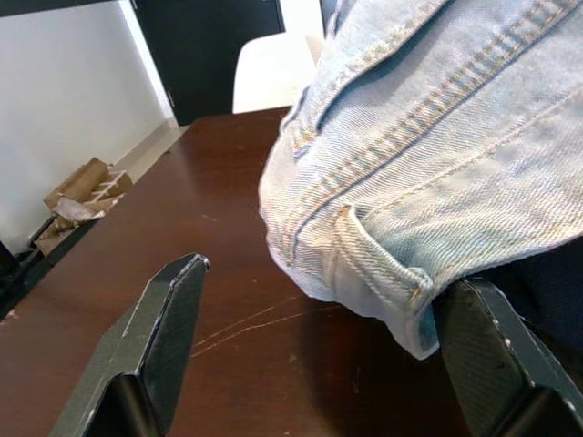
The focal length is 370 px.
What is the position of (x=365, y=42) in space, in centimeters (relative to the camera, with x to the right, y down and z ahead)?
(2.6, -6.4, 13.5)

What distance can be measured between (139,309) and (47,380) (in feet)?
0.803

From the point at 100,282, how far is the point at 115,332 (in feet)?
1.009

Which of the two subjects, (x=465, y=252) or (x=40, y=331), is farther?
(x=40, y=331)

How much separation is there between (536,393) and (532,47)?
3.64 inches

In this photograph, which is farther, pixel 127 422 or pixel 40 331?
pixel 40 331

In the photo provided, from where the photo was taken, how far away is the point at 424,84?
118mm

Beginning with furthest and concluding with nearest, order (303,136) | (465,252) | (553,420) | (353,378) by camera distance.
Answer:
(353,378), (303,136), (465,252), (553,420)

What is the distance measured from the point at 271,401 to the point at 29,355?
203mm

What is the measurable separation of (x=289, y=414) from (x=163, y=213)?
0.298 m

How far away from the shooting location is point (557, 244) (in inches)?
3.55

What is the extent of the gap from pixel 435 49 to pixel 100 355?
0.124m

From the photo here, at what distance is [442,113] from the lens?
0.113 m

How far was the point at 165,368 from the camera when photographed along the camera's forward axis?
3.02 inches

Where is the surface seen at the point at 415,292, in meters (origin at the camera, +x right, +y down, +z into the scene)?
(0.030, 0.019, 0.093)

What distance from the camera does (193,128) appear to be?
69.9cm

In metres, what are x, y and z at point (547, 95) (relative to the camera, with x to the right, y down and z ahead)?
(0.070, -0.034, 0.102)

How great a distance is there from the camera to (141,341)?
72 mm

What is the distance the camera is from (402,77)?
0.409 feet

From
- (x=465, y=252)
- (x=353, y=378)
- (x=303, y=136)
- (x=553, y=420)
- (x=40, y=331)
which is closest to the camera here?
(x=553, y=420)

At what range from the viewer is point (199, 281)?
0.103m

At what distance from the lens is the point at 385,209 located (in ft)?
0.364

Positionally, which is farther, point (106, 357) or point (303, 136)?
point (303, 136)
